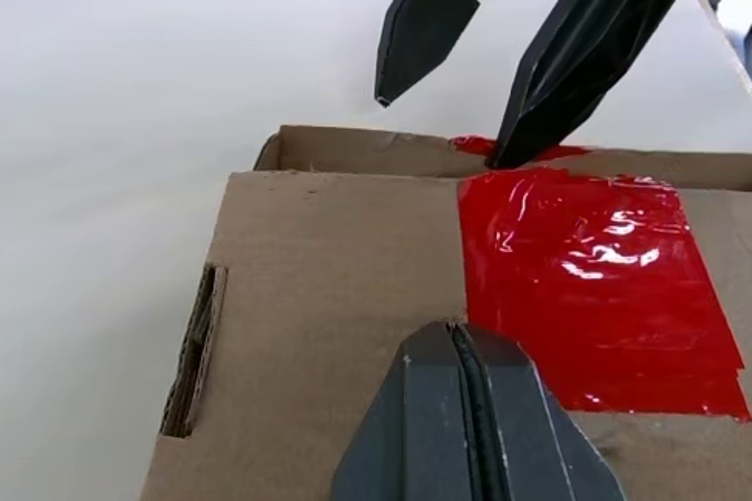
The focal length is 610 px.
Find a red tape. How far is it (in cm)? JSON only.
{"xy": [585, 266], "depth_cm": 11.6}
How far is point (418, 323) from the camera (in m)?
0.107
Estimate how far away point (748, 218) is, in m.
0.129
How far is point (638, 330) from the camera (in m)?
0.107
